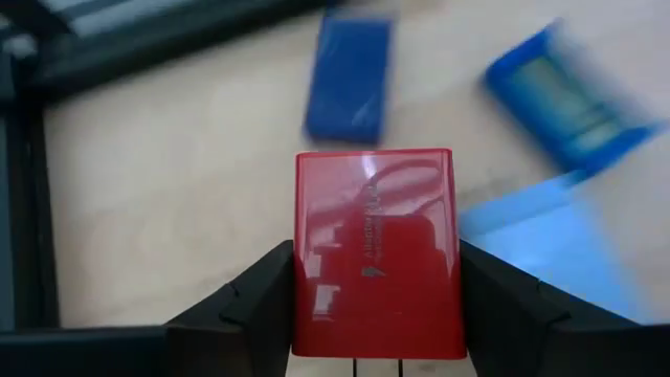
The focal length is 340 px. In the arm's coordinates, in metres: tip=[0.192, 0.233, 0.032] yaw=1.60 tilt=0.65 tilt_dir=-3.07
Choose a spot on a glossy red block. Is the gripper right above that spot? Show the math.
Glossy red block: at (378, 251)
Spot straight below the gripper: (369, 250)
Error right in the picture ≈ 0.001 m
Error up in the picture ≈ -0.003 m
Picture right, in the arm's axes = (cos(yaw), sin(yaw)) = (cos(1.60), sin(1.60)) = (-0.029, 1.000)
Picture up, in the arm's axes = (-sin(yaw), cos(yaw)) = (-1.000, -0.029)
Move = error right × picture right + error up × picture up = 0.001 × (-0.029, 1.000) + (-0.003) × (-1.000, -0.029) = (0.003, 0.001) m
New position = tip + move = (0.192, 0.233) + (0.003, 0.001) = (0.195, 0.234) m
Distance to move = √(0.003² + 0.001²) = 0.003 m
Lined up (within 0.02 m)? 0.003 < 0.02, so yes
